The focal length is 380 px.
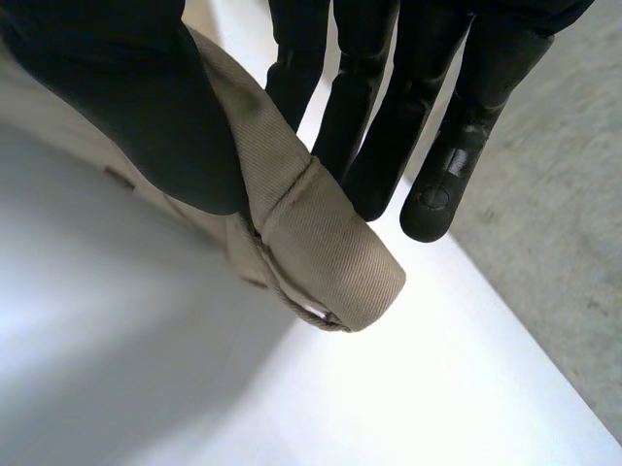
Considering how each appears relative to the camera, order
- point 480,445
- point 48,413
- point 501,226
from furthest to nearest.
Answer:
point 501,226, point 480,445, point 48,413

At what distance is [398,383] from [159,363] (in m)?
0.283

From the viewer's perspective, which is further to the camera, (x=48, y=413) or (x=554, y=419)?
(x=554, y=419)

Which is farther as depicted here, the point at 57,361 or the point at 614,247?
the point at 614,247

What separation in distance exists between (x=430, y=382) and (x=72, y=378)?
399 millimetres

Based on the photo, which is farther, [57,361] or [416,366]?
[416,366]

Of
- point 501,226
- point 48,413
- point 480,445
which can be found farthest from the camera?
point 501,226

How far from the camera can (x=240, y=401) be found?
13.84 inches

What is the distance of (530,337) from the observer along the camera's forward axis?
64.0cm

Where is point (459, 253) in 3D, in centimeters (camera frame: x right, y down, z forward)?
(26.6, 4.2, 67.1)

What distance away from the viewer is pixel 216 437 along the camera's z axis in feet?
1.067

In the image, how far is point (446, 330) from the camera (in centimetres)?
54.1

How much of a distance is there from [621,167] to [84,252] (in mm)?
691

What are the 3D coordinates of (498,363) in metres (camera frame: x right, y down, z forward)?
(0.280, 0.197, 0.558)

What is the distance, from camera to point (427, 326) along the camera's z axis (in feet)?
1.725

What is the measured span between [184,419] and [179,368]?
42mm

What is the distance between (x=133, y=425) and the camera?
0.974 ft

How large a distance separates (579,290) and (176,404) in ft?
1.996

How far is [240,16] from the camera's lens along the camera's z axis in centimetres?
75.6

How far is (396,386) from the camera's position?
1.508 feet

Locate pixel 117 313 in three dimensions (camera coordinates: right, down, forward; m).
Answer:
(-0.165, 0.072, 0.329)

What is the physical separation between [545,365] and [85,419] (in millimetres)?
651

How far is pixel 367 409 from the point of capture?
42.4 centimetres
